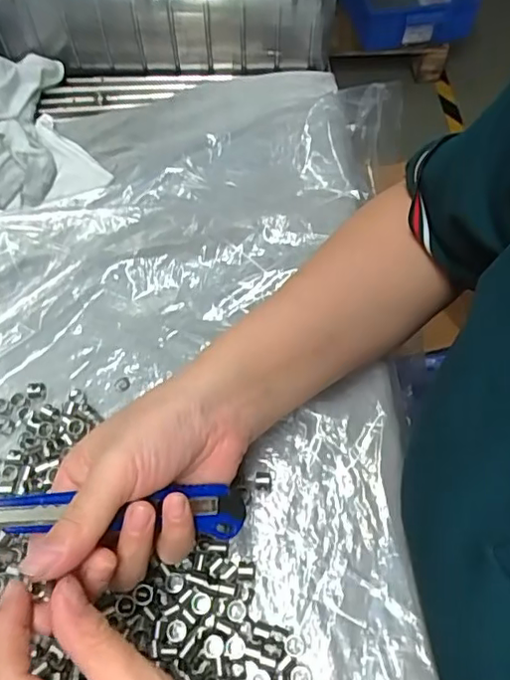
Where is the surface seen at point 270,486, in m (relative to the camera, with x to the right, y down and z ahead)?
(0.009, 0.086, 0.335)

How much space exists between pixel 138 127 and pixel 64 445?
0.260 m

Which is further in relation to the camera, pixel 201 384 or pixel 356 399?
pixel 356 399

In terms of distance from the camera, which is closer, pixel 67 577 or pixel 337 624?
pixel 67 577

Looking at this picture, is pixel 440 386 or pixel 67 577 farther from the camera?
pixel 440 386

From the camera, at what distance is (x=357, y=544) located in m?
0.317

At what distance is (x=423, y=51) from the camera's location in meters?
1.589

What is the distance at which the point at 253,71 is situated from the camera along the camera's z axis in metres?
0.505

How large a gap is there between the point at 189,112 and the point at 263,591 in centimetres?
35.9

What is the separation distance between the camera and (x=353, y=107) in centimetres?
46.0

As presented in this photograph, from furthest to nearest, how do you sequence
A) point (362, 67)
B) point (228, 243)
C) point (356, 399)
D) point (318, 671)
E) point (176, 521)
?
1. point (362, 67)
2. point (228, 243)
3. point (356, 399)
4. point (318, 671)
5. point (176, 521)

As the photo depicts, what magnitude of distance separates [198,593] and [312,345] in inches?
5.74

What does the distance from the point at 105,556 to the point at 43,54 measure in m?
0.432

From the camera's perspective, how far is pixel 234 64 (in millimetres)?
501

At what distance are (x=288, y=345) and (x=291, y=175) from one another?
0.186 meters

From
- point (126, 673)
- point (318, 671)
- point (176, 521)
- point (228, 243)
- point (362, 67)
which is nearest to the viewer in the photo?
point (126, 673)

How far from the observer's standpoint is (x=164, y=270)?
0.400 m

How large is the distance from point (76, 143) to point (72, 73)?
0.290 ft

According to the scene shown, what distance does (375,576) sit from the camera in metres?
0.308

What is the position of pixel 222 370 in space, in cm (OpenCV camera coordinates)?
(-1.7, 1.5, 28.9)

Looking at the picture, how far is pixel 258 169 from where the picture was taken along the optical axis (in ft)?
1.440

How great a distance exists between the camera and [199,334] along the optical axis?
0.379 m

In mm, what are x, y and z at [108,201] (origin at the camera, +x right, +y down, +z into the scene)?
(-108, -102, 423)
